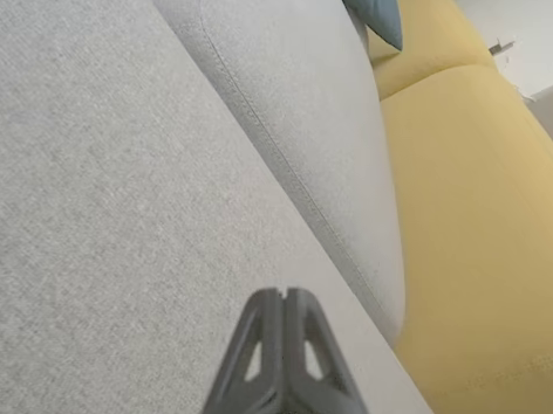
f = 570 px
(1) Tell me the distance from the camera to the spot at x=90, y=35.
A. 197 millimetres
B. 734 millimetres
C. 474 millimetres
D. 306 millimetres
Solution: D
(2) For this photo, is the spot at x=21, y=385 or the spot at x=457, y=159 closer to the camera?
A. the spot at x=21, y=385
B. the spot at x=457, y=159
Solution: A
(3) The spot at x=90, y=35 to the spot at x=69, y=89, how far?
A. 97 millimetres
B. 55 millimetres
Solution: B
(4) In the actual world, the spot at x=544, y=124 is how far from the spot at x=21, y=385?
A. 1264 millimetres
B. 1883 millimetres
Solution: B
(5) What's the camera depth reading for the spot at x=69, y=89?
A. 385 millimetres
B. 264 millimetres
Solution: B
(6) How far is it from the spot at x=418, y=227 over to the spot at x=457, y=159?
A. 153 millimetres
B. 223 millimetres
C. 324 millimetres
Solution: B
